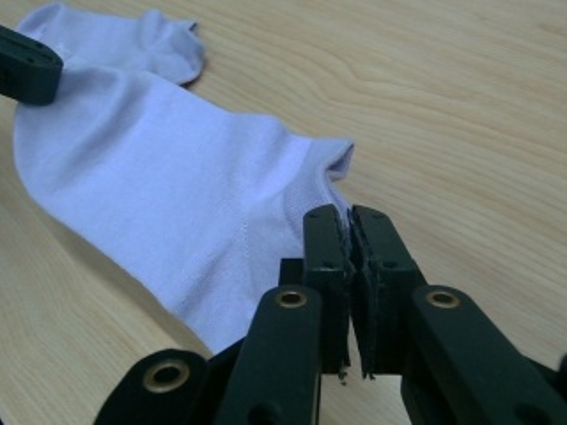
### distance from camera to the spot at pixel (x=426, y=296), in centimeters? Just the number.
6.9

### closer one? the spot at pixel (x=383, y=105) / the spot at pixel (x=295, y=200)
spot at pixel (x=295, y=200)

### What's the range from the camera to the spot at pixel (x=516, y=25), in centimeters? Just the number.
24.5

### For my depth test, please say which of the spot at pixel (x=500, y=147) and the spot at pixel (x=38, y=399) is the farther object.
spot at pixel (x=500, y=147)

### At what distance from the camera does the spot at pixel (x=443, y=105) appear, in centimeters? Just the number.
21.7

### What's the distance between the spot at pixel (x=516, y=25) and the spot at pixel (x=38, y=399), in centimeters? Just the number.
33.7

